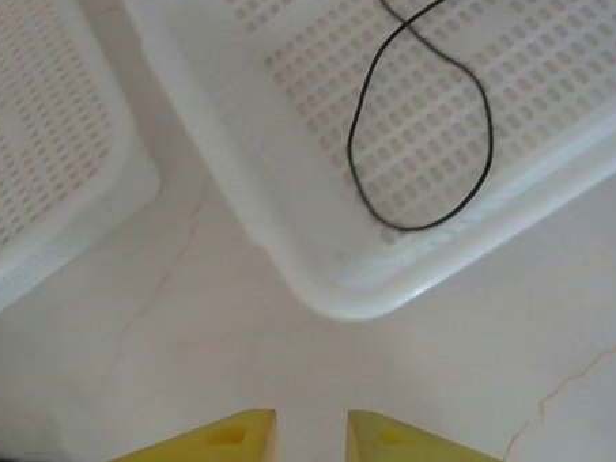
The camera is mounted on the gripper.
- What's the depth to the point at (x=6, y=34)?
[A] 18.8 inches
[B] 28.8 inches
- A
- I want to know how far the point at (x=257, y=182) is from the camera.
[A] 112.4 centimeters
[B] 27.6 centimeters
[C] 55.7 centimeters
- B
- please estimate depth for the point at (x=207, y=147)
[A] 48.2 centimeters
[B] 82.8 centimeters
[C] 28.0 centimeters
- C
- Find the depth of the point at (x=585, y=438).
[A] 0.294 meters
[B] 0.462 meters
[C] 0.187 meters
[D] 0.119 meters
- A
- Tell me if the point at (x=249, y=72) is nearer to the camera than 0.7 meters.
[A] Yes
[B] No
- A
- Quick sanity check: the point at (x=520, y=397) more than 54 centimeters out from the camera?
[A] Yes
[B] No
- B
